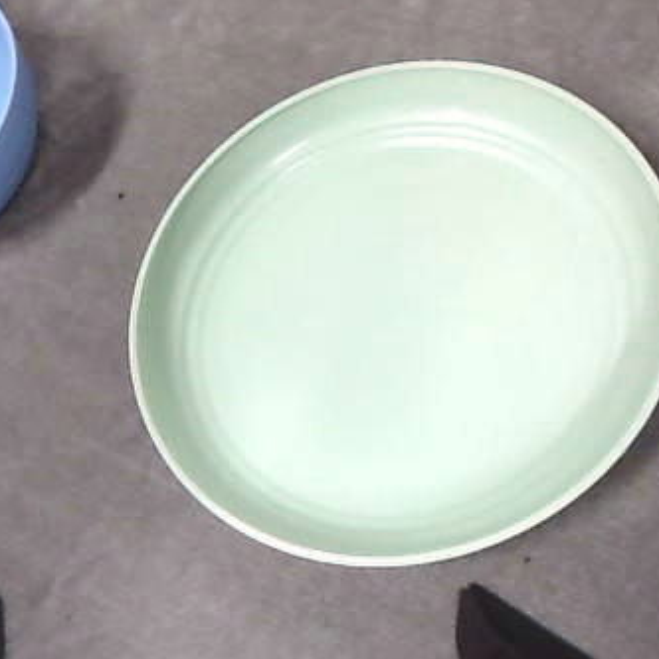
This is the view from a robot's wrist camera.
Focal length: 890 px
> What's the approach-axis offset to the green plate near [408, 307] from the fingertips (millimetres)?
234 mm.
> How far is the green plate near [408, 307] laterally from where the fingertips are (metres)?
Should be 0.070 m right.
